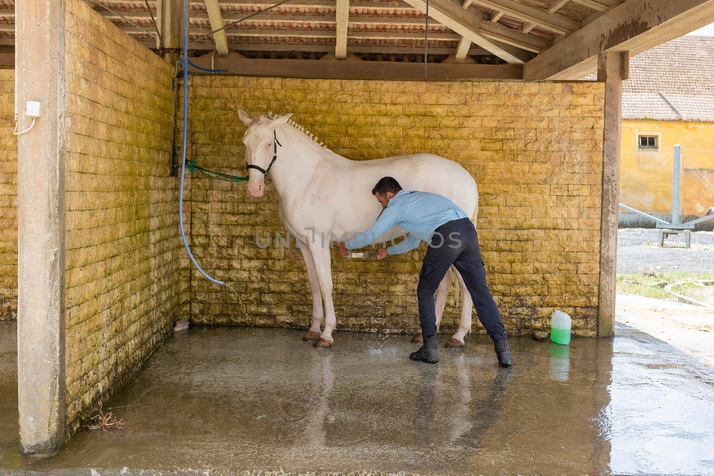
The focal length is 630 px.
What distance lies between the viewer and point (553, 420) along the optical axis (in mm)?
3859

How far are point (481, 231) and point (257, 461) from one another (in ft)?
12.0

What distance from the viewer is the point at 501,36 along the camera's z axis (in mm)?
7285

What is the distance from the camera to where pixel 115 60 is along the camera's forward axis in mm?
4086

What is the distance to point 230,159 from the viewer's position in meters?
6.18

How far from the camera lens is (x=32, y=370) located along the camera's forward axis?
320 cm

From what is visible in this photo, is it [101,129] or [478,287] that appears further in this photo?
[478,287]

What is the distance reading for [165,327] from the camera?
5641 millimetres

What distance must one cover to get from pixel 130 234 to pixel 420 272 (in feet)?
7.41

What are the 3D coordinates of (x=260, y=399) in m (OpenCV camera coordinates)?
(-0.64, 1.07, 4.14)

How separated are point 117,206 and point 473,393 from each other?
2.75 m

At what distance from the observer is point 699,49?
2405 centimetres

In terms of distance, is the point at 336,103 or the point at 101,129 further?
the point at 336,103

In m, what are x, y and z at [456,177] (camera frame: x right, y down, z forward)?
(0.87, -0.53, 5.45)

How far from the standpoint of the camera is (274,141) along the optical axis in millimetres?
5359

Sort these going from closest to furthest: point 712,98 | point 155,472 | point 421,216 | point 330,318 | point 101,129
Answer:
1. point 155,472
2. point 101,129
3. point 421,216
4. point 330,318
5. point 712,98

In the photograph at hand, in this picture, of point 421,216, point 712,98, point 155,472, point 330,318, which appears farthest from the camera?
point 712,98

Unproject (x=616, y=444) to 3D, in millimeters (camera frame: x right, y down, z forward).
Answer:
(1450, 1154, 3504)

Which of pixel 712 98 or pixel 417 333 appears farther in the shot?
pixel 712 98

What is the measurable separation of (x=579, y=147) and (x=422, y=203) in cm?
225

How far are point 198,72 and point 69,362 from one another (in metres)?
3.49

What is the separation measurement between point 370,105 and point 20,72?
3573 millimetres

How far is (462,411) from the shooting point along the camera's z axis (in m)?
3.99
